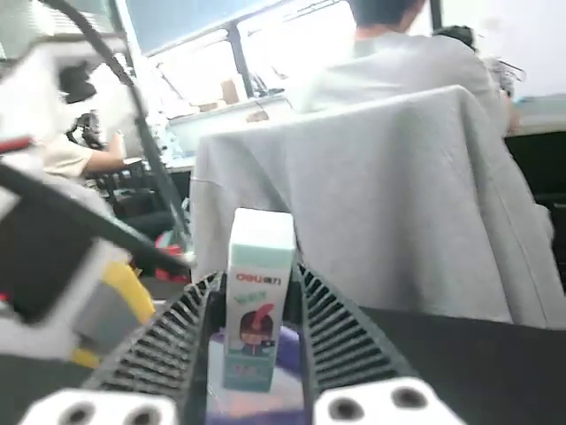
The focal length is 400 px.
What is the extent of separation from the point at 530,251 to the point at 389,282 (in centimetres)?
19.6

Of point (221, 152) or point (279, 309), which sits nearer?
point (279, 309)

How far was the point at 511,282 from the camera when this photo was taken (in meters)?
0.544

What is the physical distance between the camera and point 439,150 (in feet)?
1.784

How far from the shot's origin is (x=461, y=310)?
1.855 ft

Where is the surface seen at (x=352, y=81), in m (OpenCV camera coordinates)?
(0.106, -0.222, 0.672)

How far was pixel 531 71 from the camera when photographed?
1690mm

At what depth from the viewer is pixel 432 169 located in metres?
0.554

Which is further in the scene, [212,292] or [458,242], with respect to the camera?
[458,242]

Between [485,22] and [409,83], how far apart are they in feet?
4.570

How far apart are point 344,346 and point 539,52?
1.999 metres

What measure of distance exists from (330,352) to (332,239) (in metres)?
0.549

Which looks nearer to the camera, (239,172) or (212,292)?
(212,292)

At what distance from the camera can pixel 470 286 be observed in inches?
21.77

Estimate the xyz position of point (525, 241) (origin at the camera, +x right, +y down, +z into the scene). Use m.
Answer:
(0.318, 0.038, 0.540)

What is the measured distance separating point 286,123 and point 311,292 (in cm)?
52.9

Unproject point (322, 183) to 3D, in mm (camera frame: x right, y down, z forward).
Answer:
(51, -45, 622)

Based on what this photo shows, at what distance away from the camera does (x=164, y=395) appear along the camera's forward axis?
3.21 inches

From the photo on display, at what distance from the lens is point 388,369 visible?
86 millimetres

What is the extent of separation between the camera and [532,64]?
1.682 meters

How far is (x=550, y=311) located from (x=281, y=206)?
417 millimetres
